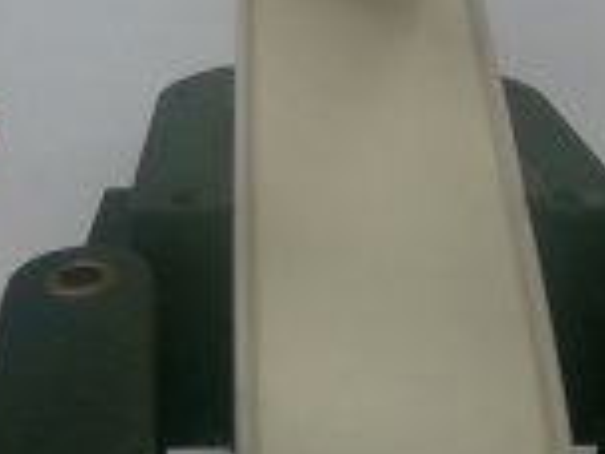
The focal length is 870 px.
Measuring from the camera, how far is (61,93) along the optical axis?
24.8 cm

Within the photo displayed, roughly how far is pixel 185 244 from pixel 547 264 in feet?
0.109

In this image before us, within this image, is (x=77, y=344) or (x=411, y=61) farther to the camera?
(x=411, y=61)

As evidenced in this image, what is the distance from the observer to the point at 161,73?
25.0 cm

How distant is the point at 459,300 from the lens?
74 millimetres

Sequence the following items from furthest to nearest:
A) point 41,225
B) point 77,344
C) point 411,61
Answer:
point 41,225
point 411,61
point 77,344

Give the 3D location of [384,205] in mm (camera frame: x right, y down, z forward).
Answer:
(7, -2, 78)

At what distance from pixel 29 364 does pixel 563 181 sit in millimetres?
51

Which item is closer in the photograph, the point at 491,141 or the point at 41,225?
the point at 491,141

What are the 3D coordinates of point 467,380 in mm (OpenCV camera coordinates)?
(13, 12, 70)

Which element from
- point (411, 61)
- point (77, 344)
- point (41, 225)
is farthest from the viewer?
point (41, 225)

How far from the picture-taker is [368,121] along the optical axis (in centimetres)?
8.2

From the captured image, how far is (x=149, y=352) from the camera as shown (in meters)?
0.065

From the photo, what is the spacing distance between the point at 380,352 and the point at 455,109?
26 mm

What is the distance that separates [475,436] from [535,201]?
2.4 centimetres

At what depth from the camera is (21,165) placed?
233 millimetres

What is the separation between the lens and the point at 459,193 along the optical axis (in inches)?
3.10

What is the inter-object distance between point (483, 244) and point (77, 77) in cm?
20.0

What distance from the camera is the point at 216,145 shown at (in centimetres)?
8.9

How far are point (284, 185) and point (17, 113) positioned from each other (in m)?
0.187

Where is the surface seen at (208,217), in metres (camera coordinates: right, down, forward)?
(-0.009, -0.001, 0.079)

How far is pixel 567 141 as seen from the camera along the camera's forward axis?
9.0 cm

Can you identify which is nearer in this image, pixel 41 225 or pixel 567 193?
pixel 567 193
